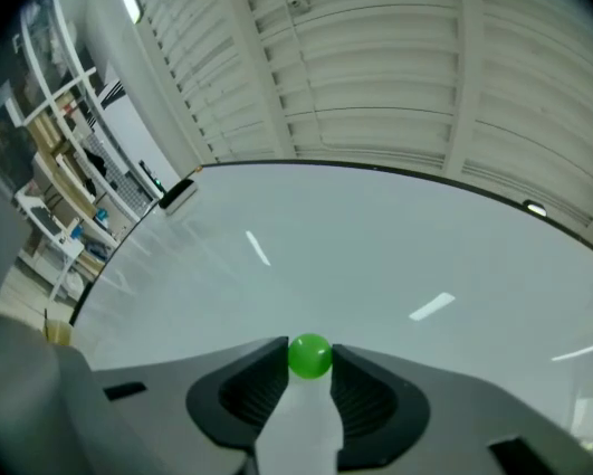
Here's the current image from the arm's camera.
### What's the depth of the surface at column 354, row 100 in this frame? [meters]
1.098 m

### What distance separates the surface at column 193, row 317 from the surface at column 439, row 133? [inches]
64.8 in

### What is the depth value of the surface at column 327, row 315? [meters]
0.146 m

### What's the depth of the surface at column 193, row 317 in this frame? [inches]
7.1 in

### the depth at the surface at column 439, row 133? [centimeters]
91.5 cm

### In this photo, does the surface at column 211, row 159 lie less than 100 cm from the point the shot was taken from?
No

